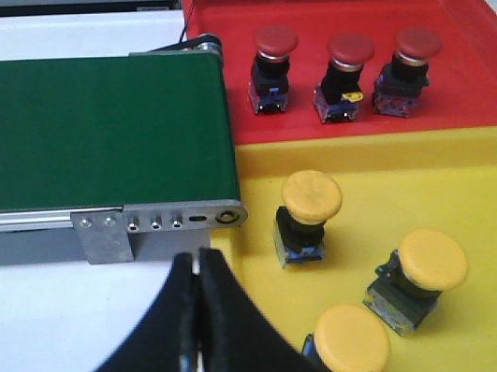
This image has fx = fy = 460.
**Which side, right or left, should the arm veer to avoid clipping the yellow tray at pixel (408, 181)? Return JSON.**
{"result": "left"}

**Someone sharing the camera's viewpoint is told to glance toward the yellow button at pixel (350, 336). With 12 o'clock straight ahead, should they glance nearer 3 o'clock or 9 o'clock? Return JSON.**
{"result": "3 o'clock"}

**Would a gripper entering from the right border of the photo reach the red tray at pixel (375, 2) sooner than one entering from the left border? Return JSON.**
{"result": "yes"}

